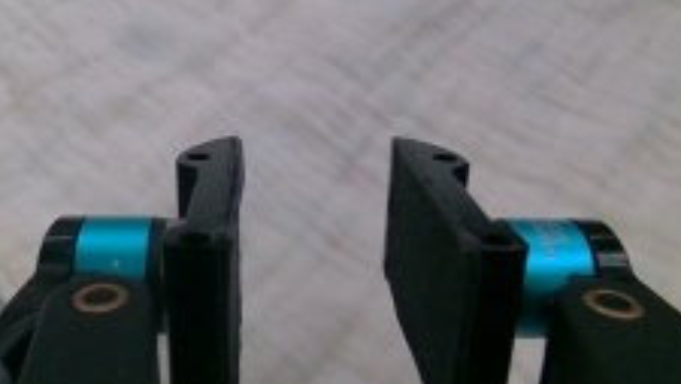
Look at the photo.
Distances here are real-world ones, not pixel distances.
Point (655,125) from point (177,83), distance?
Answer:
0.140 m
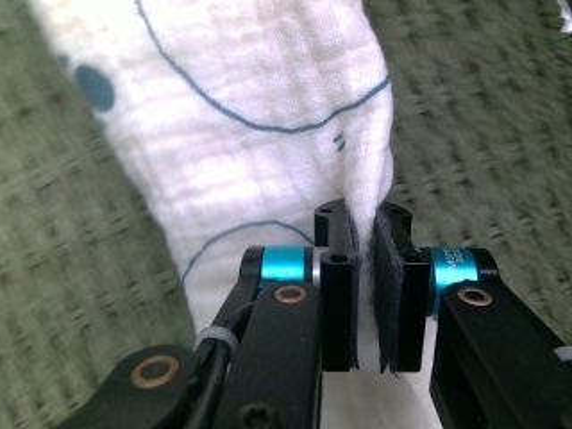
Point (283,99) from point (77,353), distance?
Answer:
0.111 m
